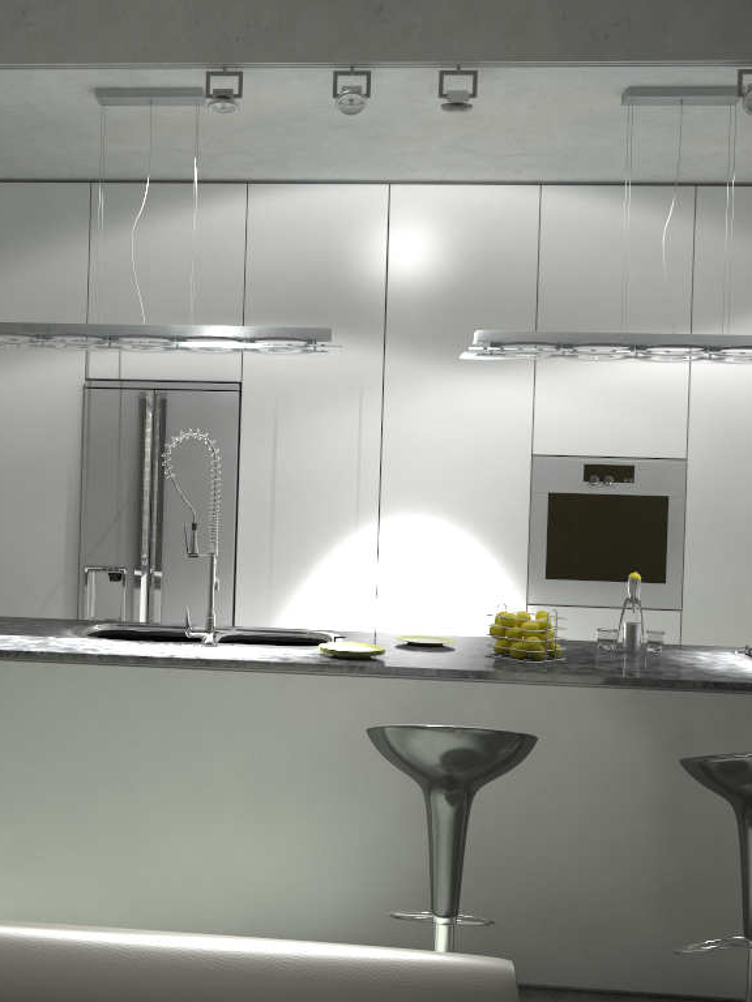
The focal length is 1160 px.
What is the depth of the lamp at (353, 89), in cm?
401.0
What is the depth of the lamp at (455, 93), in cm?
399.6
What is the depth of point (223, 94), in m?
4.005
